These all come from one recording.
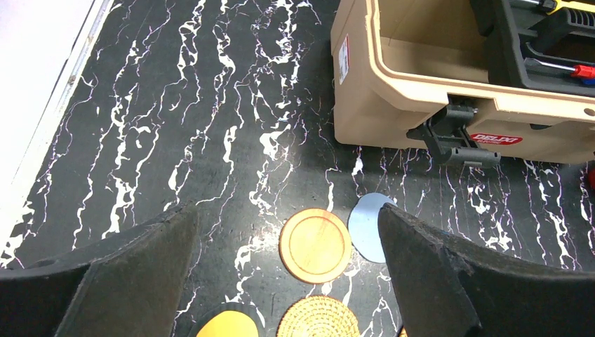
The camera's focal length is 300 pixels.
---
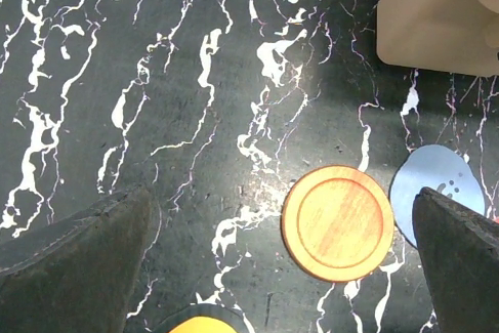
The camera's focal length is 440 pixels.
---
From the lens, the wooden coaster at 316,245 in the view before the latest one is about 369 millimeters away.
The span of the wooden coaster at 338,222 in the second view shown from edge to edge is 90 millimeters.
